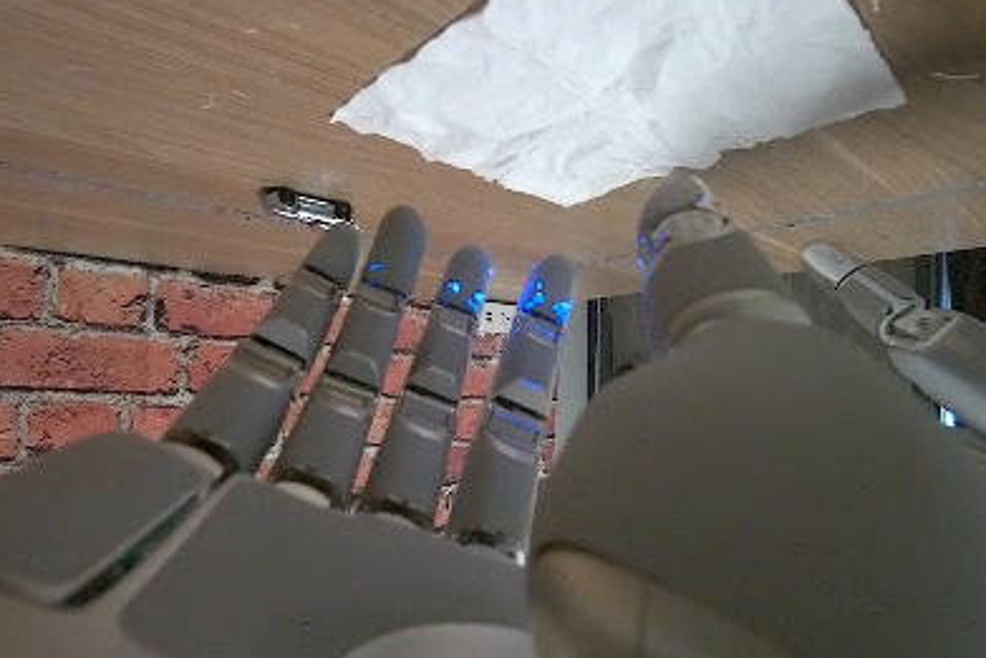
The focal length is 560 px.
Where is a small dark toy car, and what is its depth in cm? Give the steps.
Pixel: (306, 207)
Endpoints: (261, 198), (352, 219)
Apparent size = sqrt((352 - 261)**2 + (219 - 198)**2) = 93 px
True size ~ 6.7 cm
Depth = focal length * true size / apparent size = 560 * 6.7 / 93 = 40.3 cm
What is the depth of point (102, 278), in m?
0.632
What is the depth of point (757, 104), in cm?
27.1
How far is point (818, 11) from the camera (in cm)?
20.1
